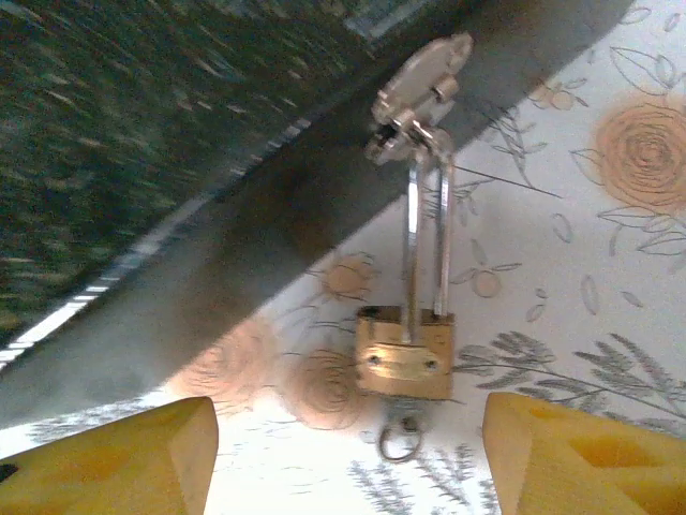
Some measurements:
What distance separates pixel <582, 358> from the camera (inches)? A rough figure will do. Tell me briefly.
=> Pixel <582, 358> sits 5 inches from the camera.
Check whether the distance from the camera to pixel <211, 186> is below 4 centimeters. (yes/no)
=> no
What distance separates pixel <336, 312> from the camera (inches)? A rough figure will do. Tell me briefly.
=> Along the camera's viewing axis, pixel <336, 312> is 6 inches out.
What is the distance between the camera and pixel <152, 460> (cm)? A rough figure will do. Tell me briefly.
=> The camera is separated from pixel <152, 460> by 7 centimeters.
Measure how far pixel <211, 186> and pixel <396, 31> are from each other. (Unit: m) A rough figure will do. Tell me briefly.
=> The straight-line distance between pixel <211, 186> and pixel <396, 31> is 0.04 meters.
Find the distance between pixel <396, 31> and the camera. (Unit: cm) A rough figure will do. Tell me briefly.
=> The estimated depth of pixel <396, 31> from the camera is 7 centimeters.
